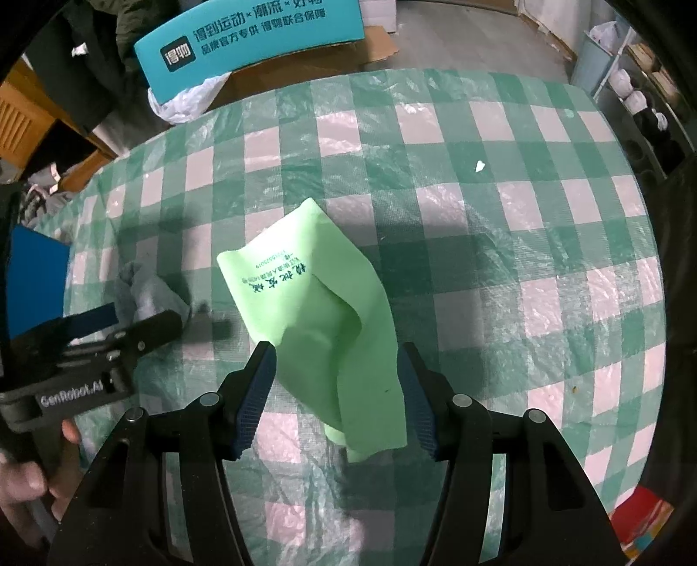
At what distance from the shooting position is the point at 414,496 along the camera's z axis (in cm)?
12.7

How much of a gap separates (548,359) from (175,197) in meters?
0.31

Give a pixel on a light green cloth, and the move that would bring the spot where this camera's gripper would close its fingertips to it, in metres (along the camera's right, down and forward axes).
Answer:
[323,322], offset (-0.009, -0.013, 0.026)

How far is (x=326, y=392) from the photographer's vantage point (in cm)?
14.3

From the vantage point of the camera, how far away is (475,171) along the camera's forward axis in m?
0.16

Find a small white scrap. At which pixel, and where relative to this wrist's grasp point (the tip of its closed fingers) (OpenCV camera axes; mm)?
(479, 166), offset (98, -116, 27)

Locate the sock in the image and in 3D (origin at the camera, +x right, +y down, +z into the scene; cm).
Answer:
[148, 296], at (-12.5, 1.0, 14.7)

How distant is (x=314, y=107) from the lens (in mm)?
174

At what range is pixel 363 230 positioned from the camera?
0.17 m

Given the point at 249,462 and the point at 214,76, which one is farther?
the point at 214,76

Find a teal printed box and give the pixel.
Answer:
(248,44)

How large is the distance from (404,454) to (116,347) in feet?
0.56

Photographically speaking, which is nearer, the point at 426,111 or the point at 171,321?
the point at 171,321

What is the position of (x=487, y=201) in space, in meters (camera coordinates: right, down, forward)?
(0.100, -0.054, 0.154)

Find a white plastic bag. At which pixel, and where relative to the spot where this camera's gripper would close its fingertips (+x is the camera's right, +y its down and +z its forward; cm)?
[187, 100], offset (-23.8, -32.3, 17.6)

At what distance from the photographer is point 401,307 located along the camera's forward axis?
0.519 feet

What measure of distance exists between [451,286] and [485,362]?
0.05 m

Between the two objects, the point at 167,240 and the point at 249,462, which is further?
the point at 167,240

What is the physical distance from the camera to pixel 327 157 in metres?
0.18

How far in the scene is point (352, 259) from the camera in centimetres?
16.2

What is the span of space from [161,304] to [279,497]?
15.6 centimetres

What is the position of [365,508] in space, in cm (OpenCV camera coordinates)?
(1.9, 14.8, 12.8)
